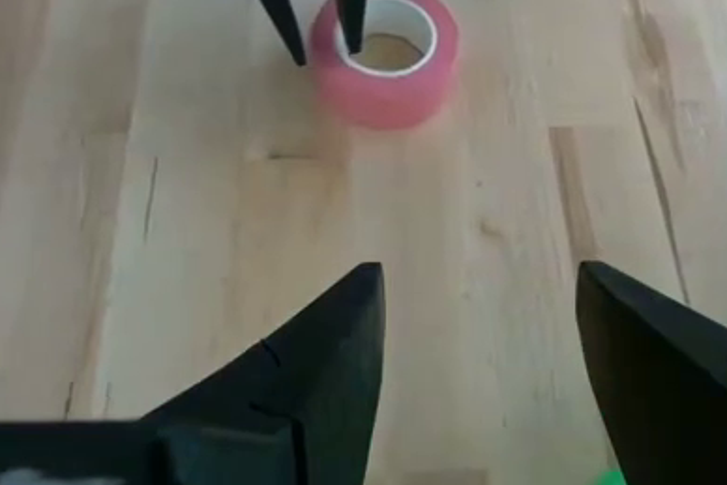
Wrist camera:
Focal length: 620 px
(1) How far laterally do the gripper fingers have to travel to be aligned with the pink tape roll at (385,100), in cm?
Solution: left 3.2 cm
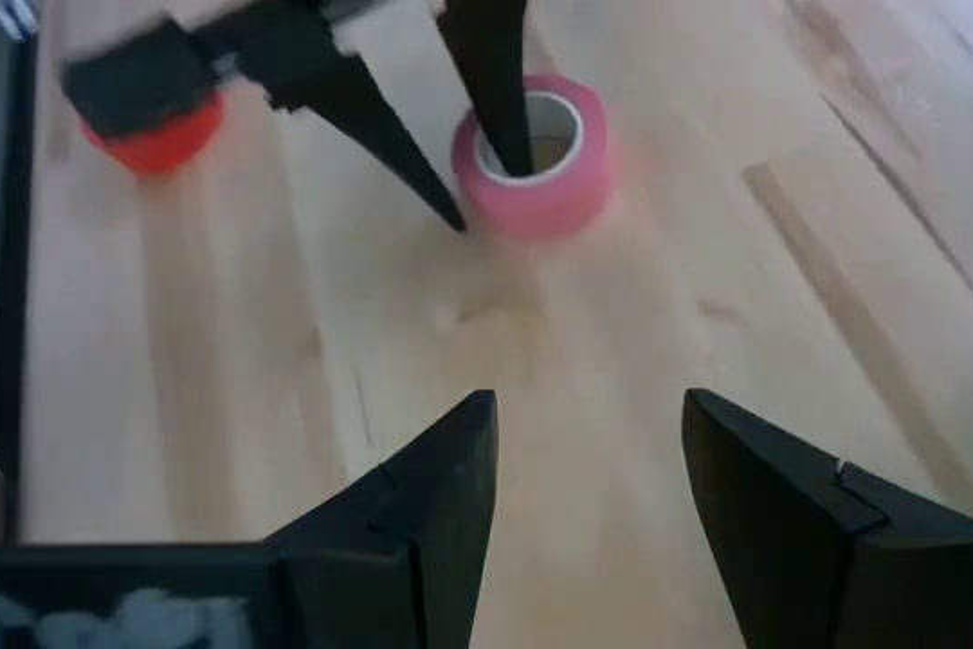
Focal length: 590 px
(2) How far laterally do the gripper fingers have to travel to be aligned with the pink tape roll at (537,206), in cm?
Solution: left 1.5 cm
